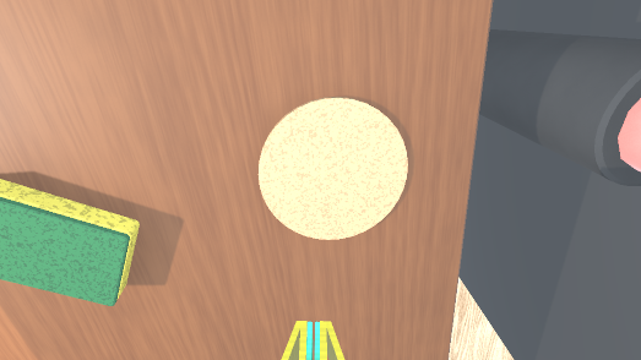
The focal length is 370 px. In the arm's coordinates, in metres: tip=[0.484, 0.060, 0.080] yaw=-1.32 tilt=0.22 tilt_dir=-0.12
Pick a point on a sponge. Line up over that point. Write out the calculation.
Sponge: pixel (44, 240)
Where the gripper would land: (300, 186)
Offset right in the picture ≈ -0.171 m
Offset up in the picture ≈ -0.022 m
Picture right, in the arm's axes = (cos(yaw), sin(yaw)) = (cos(-1.32), sin(-1.32)) = (0.248, -0.969)
Picture up, in the arm's axes = (-sin(yaw), cos(yaw)) = (0.969, 0.248)
Move = offset right × picture right + offset up × picture up = -0.171 × (0.248, -0.969) + (-0.022) × (0.969, 0.248) = (-0.064, 0.160) m
New position = tip + move = (0.484, 0.060) + (-0.064, 0.160) = (0.420, 0.220) m
Length of the move = √((-0.064)² + 0.160²) = 0.172 m
Lined up to begin with (within 0.02 m)? 0.172 ≥ 0.02, so no
